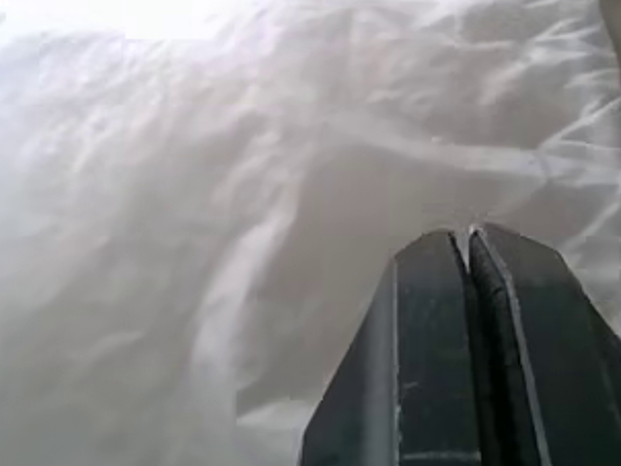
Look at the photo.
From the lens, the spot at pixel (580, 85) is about 15.0 centimetres away.
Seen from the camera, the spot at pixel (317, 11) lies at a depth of 17.5 centimetres.
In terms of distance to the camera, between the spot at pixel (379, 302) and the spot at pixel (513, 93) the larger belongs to the spot at pixel (513, 93).
